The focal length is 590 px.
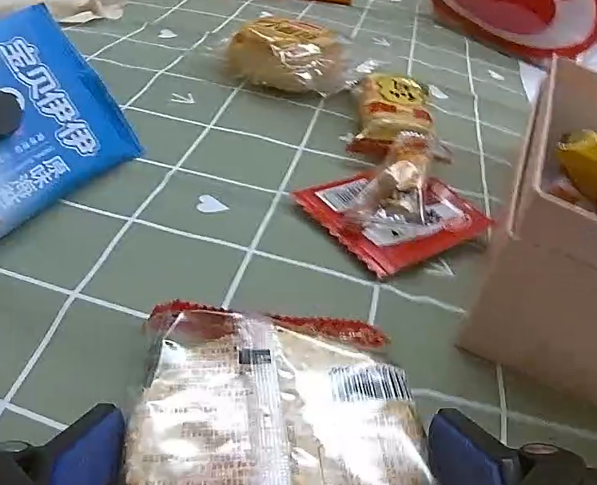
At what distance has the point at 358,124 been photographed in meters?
0.336

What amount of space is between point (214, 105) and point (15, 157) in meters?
0.134

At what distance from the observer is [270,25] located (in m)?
0.343

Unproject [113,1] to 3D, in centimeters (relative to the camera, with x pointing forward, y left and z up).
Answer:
(45.0, 15.1, 20.2)

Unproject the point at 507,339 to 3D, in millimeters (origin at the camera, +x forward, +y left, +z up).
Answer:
(193, -71, -32)

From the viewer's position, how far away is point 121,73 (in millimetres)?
339

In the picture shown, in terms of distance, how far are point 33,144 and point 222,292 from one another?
9.8cm

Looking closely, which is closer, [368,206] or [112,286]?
[112,286]

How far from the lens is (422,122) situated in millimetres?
297

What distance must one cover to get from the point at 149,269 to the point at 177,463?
0.109 m

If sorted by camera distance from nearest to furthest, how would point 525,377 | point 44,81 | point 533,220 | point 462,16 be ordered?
point 533,220 → point 525,377 → point 44,81 → point 462,16

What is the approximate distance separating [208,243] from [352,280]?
0.184 ft

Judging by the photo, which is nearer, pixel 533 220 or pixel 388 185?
pixel 533 220

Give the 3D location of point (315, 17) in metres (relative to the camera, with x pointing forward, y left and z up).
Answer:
(0.490, -0.016, 0.195)

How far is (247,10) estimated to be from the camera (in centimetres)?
47.6

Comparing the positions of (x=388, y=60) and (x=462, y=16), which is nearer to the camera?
(x=388, y=60)

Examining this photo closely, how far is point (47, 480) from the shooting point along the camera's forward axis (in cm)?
8.5

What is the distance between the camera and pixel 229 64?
1.166ft

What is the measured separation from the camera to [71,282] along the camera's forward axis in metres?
0.195

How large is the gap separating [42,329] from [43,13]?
0.151 meters

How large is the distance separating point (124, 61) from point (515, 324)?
0.286 m

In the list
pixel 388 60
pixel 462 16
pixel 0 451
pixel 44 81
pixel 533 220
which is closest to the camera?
pixel 0 451

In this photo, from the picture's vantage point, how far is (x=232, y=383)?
0.380ft
